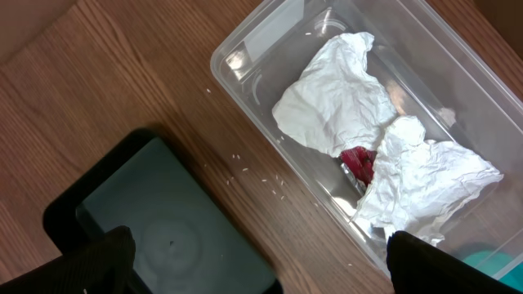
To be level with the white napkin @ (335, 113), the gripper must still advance 22cm.
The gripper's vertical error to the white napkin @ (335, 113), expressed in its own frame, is 3cm down.
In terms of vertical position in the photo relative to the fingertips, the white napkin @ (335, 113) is further up.
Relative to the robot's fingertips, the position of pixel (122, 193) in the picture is higher.
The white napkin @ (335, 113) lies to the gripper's right.
